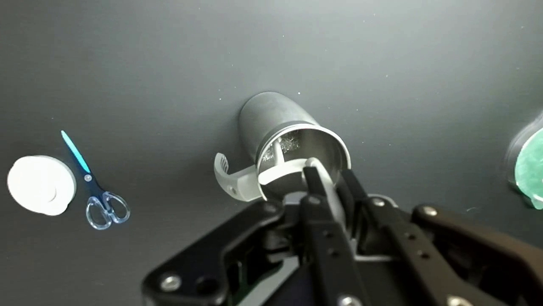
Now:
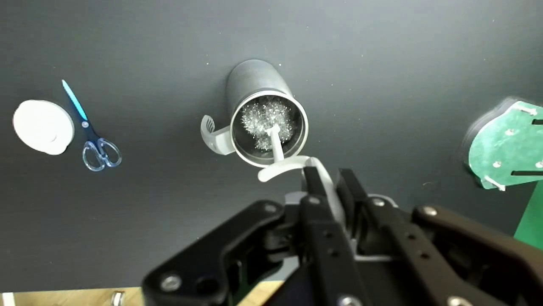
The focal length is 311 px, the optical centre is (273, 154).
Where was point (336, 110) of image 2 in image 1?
[364, 137]
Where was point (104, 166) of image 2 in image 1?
[111, 223]
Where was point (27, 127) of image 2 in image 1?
[24, 187]
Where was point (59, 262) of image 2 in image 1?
out of view
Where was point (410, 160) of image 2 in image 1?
[449, 184]
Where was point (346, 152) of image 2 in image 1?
[379, 182]
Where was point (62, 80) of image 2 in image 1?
[62, 131]
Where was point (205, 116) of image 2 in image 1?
[218, 154]
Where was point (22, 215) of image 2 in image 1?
[19, 287]
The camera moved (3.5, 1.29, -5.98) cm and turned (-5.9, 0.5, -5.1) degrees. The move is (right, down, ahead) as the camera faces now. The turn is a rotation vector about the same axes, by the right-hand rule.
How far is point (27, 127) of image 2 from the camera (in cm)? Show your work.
Match in image 1: (24, 187)
Lens distortion: small
Without the rotation = (24, 187) rotated by (5.9, -0.5, 5.1) degrees = (19, 133)
Parallax in x = 19 − 27 = -8 px, too small to triangulate
Depth by eye ≈ 51.3 cm
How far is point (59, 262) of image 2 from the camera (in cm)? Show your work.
Match in image 1: out of view, so can't triangulate
Depth by eye ≈ 64.0 cm
